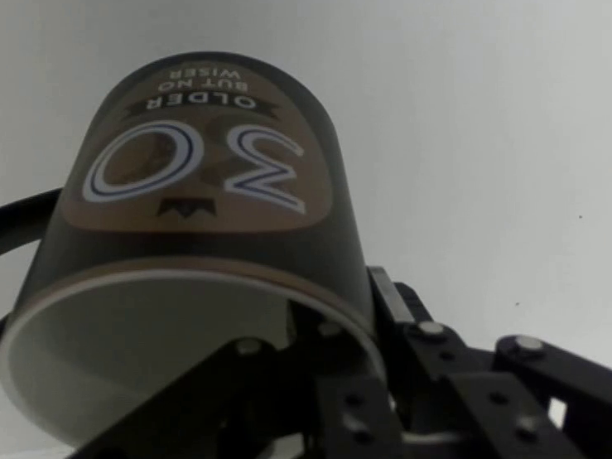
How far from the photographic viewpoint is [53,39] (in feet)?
0.71

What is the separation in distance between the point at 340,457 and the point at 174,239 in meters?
0.05

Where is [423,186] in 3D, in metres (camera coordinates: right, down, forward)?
(0.058, -0.022, 0.295)

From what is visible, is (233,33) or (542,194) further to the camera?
(542,194)

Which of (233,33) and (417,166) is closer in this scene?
(233,33)

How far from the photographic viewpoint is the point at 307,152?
149 millimetres

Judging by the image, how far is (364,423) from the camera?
0.295ft

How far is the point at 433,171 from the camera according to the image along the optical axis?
11.42 inches

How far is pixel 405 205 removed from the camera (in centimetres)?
30.3

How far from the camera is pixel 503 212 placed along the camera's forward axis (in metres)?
0.32

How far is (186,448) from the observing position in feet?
0.30

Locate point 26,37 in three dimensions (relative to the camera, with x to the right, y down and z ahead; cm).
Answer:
(-11.1, -7.6, 21.4)

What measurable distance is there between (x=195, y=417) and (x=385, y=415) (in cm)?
3.2

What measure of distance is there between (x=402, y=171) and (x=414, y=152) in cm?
1.3

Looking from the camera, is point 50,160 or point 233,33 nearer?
point 233,33

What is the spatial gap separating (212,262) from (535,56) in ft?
0.66

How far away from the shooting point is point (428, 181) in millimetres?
294

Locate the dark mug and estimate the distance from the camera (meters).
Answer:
[202,210], 0.118 meters
